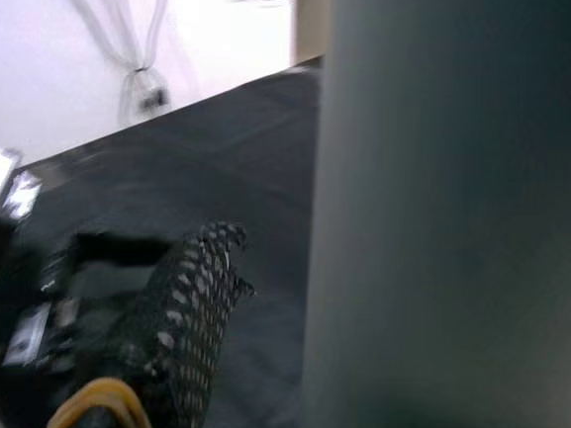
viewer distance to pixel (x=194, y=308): 69 millimeters
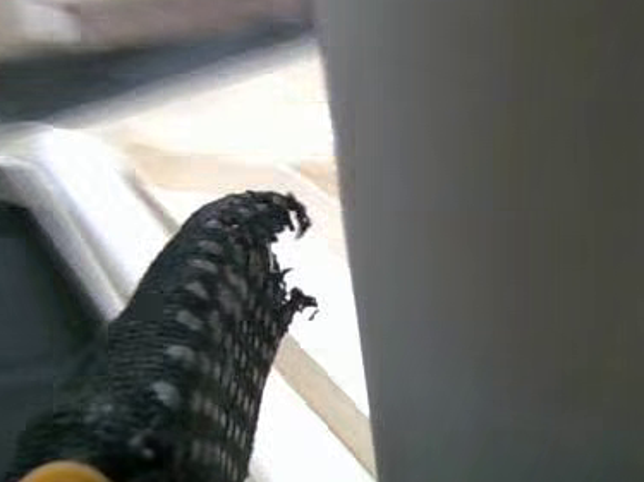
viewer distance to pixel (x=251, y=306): 79 millimeters
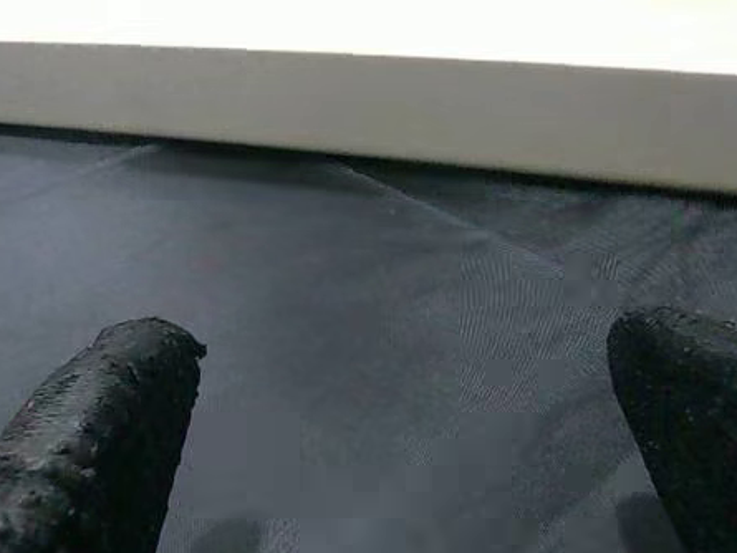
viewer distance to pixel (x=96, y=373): 76 millimeters
